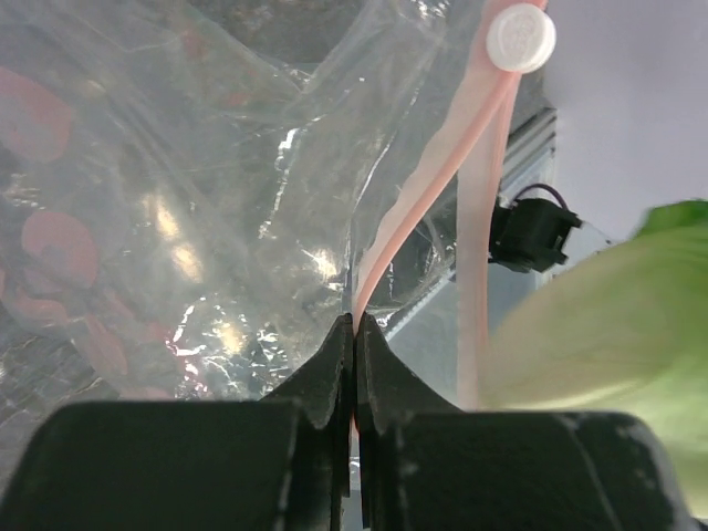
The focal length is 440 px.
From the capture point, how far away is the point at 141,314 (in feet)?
1.04

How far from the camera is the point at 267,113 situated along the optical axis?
348 millimetres

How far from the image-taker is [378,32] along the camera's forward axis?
0.40m

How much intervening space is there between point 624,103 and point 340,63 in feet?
1.68

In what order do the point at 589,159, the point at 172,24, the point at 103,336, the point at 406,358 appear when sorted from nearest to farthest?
the point at 172,24 < the point at 103,336 < the point at 406,358 < the point at 589,159

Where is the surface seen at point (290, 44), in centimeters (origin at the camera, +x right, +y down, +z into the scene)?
(-5.6, -17.8, 34.4)

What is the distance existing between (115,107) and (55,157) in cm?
4.7

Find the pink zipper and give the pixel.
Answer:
(413,205)

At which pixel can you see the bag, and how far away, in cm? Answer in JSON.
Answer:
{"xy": [188, 209], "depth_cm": 32.0}

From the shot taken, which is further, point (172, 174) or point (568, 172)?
point (568, 172)

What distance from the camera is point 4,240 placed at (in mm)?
252

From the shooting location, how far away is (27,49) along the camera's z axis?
232mm

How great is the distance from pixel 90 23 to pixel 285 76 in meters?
0.14

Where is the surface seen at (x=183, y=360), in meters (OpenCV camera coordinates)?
(-0.145, 0.076, 0.353)

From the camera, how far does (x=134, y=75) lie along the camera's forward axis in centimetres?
27.2

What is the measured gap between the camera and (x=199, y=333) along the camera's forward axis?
35.6 cm

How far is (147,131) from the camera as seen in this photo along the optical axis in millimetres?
287

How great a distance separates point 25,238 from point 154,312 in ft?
0.31

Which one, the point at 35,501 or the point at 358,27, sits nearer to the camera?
the point at 35,501
